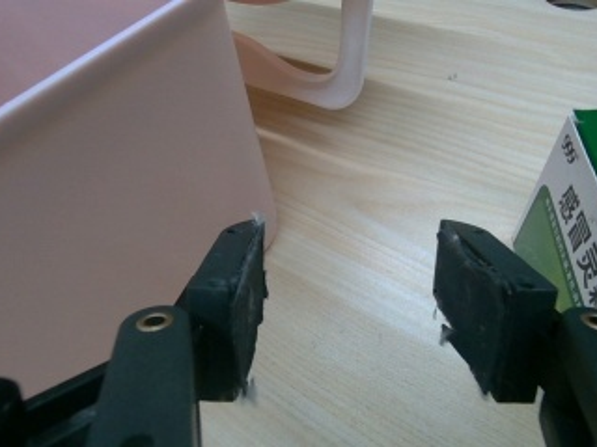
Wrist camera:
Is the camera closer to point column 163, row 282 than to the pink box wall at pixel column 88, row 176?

No.

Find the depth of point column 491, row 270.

Around 7.5 cm.

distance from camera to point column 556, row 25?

Around 29.3 cm.

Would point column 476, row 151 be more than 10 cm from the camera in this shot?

Yes.

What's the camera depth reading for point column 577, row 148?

Around 12.9 cm.

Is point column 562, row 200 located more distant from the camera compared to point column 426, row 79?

No.

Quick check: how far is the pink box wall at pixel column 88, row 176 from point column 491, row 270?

Around 8.5 cm.

